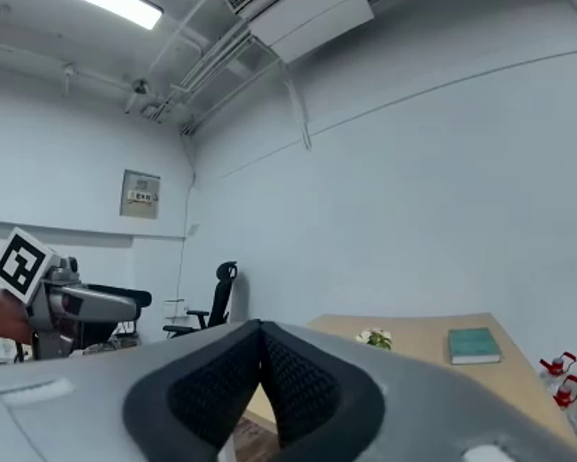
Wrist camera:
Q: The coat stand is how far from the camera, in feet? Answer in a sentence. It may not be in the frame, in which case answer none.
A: none
Q: Locate the potted plant and estimate the distance from the camera (feet). It may not be in the frame, in which case answer none.
A: <376, 340>, 2.0 ft
Q: Is the spot at <383, 247> less than 3 ft from the camera? Return a boolean.
A: False
